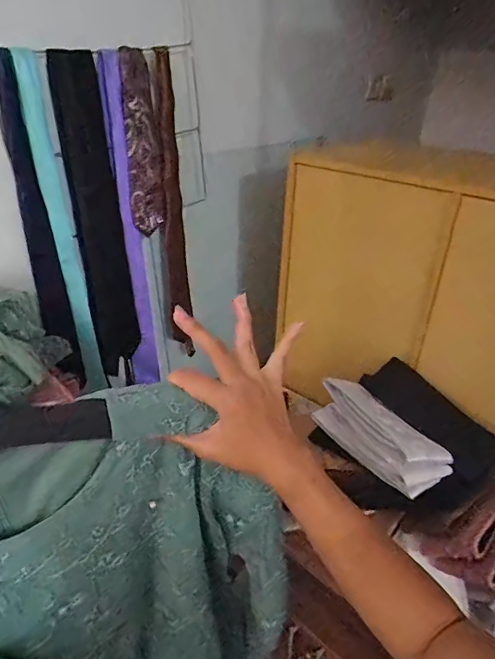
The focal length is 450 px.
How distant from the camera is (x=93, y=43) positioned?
773mm

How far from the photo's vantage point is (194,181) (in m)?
1.07

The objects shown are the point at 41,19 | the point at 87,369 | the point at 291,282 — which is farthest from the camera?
the point at 291,282

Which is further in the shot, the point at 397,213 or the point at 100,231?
the point at 100,231

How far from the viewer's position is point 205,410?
352 millimetres

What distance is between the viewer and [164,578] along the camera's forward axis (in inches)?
16.92

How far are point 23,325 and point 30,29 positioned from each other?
47.9cm

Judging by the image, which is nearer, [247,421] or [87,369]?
[247,421]

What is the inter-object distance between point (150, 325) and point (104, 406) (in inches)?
31.22

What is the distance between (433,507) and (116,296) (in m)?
0.76

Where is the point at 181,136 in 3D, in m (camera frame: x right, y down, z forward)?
(-0.149, -0.436, 1.010)

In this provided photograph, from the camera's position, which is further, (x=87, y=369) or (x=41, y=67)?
(x=87, y=369)

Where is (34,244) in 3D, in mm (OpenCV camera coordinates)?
(-403, -161, 847)

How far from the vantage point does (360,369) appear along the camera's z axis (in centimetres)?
115.1

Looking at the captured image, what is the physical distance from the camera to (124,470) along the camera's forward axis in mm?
362

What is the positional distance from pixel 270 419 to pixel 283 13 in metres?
1.20

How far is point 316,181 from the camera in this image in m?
0.94

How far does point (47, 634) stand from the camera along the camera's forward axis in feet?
1.19

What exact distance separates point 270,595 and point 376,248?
66.5cm

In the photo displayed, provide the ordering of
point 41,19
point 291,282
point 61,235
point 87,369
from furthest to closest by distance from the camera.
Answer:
point 291,282, point 87,369, point 61,235, point 41,19

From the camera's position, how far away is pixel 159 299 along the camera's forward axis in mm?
1099

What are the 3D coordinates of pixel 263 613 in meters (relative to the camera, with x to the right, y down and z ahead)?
(0.017, 0.298, 0.470)

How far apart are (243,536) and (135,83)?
797 mm
